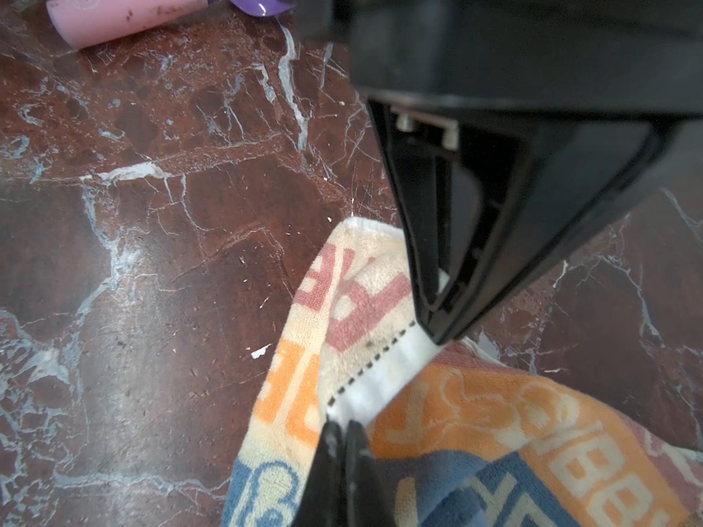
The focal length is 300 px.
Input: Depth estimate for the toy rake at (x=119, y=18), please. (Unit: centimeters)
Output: 20.2 centimeters
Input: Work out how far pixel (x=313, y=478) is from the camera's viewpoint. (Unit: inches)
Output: 2.7 inches
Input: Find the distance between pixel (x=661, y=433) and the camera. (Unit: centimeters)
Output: 23.0 centimeters
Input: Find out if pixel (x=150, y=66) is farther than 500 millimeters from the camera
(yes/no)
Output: no
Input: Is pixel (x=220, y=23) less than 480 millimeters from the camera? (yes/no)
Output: yes
